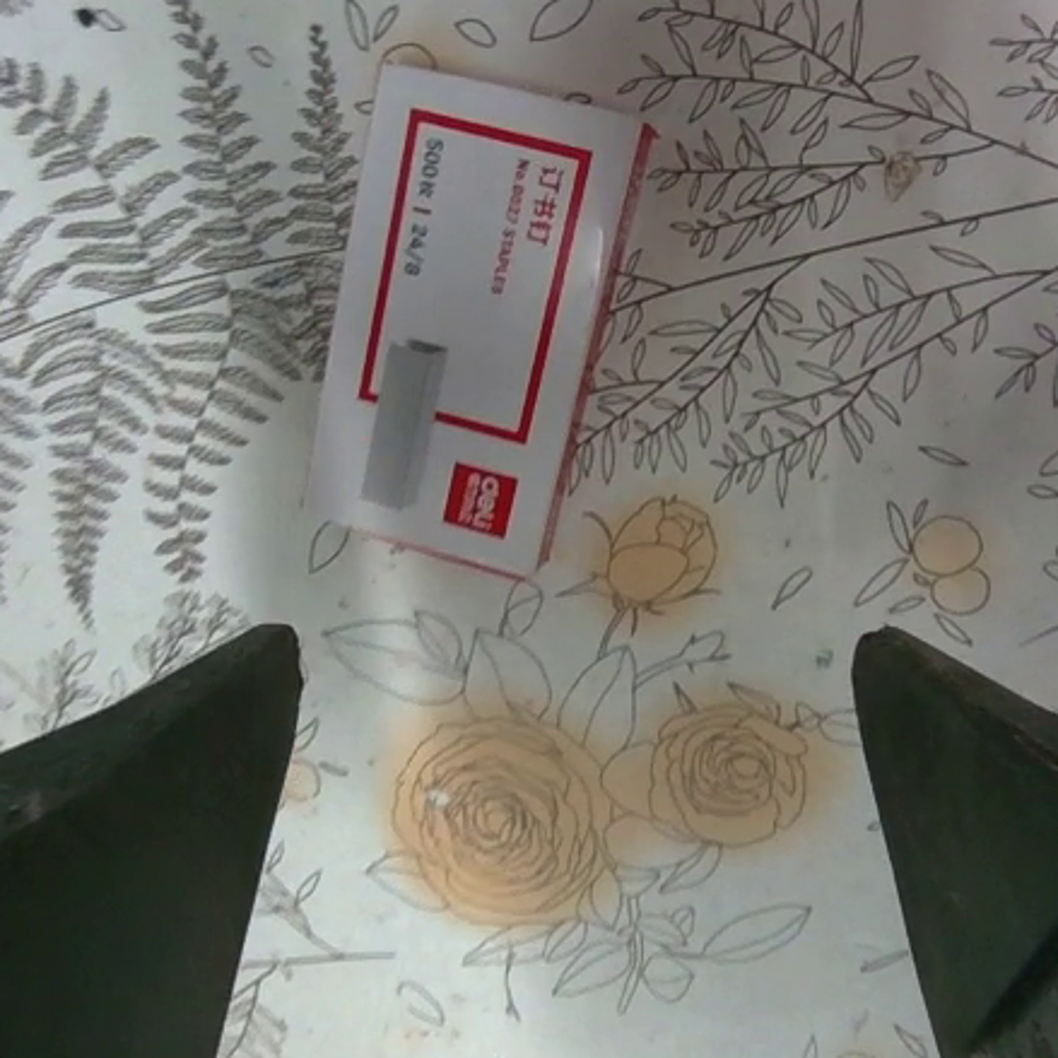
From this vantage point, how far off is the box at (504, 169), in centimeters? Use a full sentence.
The camera is separated from the box at (504, 169) by 14.6 centimeters.
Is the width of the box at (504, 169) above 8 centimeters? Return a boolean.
false
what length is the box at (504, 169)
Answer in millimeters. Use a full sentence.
A ruler laid along the box at (504, 169) would read about 67 millimeters.
